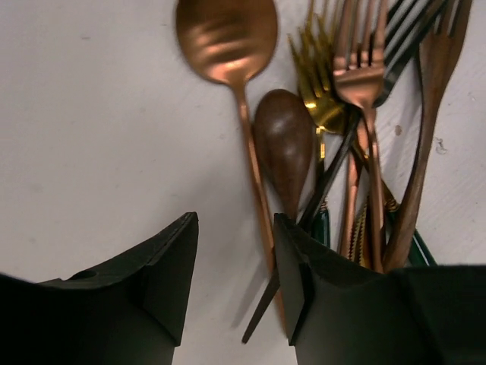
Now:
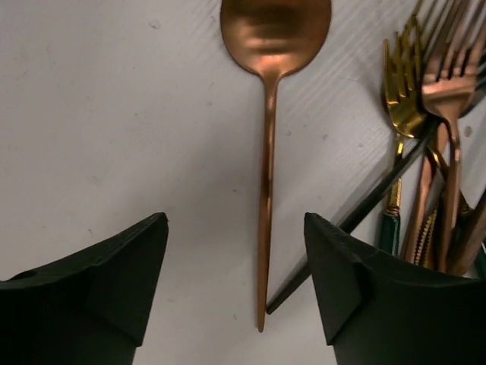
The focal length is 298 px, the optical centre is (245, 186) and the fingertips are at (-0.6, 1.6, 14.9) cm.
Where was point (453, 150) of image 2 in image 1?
[373, 143]
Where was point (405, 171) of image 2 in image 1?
[338, 169]
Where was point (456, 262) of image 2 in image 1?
[389, 259]
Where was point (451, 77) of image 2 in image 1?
[360, 64]
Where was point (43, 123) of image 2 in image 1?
out of view
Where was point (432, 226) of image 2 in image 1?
[364, 226]
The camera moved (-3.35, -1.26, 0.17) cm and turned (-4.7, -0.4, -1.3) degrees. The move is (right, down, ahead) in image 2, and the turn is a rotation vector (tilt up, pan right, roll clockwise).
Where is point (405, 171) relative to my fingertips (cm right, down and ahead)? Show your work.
In image 1: (338, 169)
Lens distortion: small
With the camera's turn undone = (338, 169) rotated by (4.7, 0.4, 1.3) degrees = (342, 146)
Disparity in x = 342 - 405 = -63 px
Pixels from centre = 342 - 245 = 97 px
Depth = (focal length * move right - pixels from centre * move ahead) / disparity = (298 * (-3.35) - 97 * 0.17) / (-63) = (-998.3 - 16.49) / (-63) = -1014.79 / (-63) = 16.1 cm
Right of the camera = (x - centre x) * depth / focal length = (405 - 245) * 16.1 / 298 = 8.6 cm
Down from the camera = (y - centre y) * depth / focal length = (171 - 186) * 16.1 / 298 = -0.8 cm
From the fingertips = (right, down, depth) - fingertips = (8.6, -0.8, 16.1) - (-0.6, 1.6, 14.9) = (9.2, -2.4, 1.2) cm
Between the fingers? no
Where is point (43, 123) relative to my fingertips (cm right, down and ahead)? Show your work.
In image 1: out of view, so can't triangulate
Depth by eye ≈ 15.6 cm
Right of the camera = (x - centre x) * depth / focal length = (43 - 245) * 15.6 / 298 = -10.6 cm
Down from the camera = (y - centre y) * depth / focal length = (123 - 186) * 15.6 / 298 = -3.3 cm
From the fingertips = (right, down, depth) - fingertips = (-10.6, -3.3, 15.6) - (-0.6, 1.6, 14.9) = (-10.0, -4.9, 0.7) cm
Between the fingers? no
